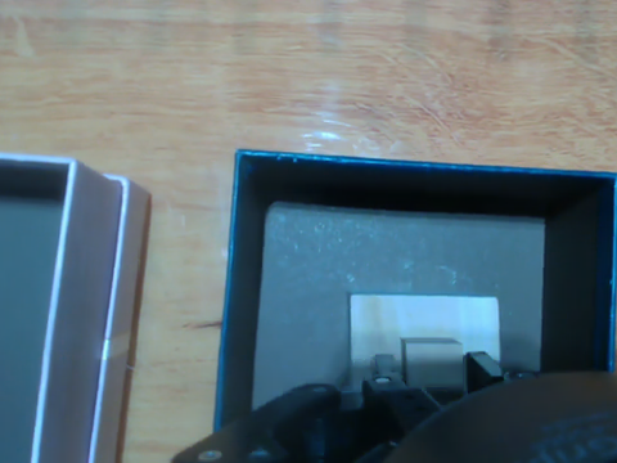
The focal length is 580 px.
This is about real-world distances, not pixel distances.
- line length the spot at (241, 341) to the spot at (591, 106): 21.5 centimeters
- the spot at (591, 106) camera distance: 29.9 centimeters
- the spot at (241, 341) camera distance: 26.0 centimeters
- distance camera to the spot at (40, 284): 29.7 centimeters
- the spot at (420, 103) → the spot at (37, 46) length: 20.4 centimeters
